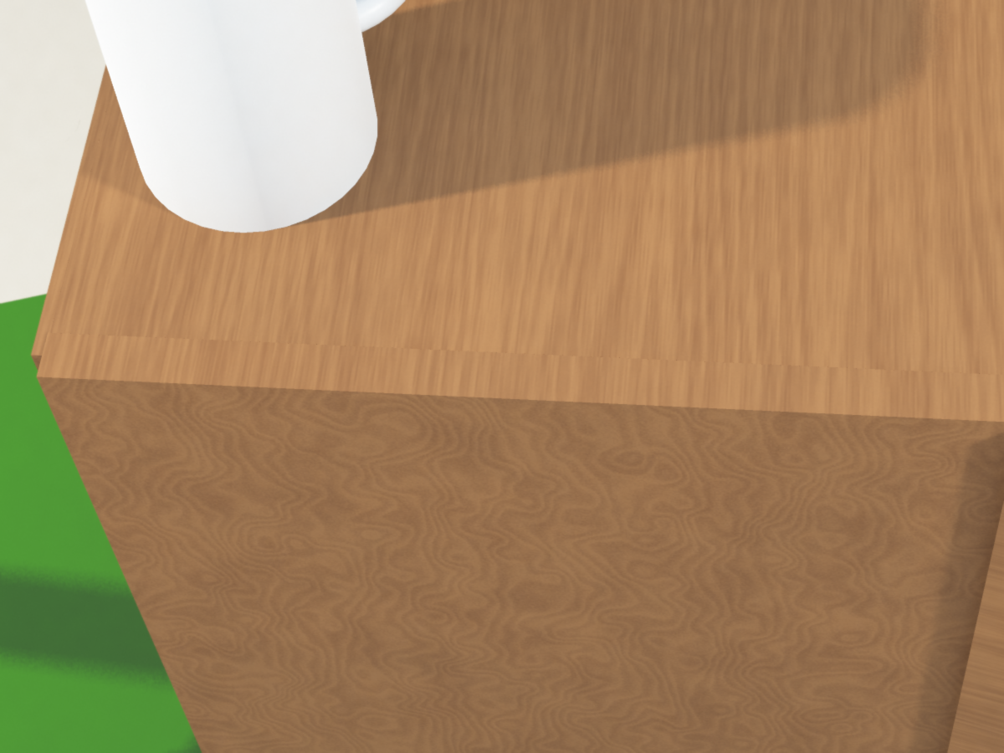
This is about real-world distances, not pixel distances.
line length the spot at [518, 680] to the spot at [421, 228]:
7.6 in
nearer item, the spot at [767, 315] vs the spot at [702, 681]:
the spot at [767, 315]
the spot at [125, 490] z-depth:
27.8 in
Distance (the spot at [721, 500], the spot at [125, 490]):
7.3 in
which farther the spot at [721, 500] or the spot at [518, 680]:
the spot at [518, 680]
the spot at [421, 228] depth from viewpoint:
26.6 in
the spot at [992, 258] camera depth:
25.8 in
